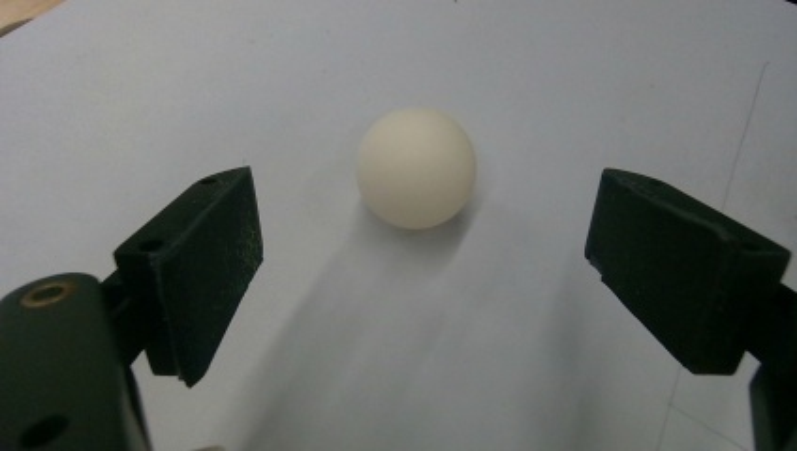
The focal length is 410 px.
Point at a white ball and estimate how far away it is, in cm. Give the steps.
Position in the image: (416, 162)
Endpoints: (416, 109), (416, 228)
Span in the image = 228 − 109 = 119 px
True span ≈ 3.7 cm
Depth = focal length × true span / span in the image = 410 × 3.7 / 119 = 12.7 cm
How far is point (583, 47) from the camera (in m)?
0.20
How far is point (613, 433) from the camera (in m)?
0.12
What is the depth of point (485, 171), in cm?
16.3
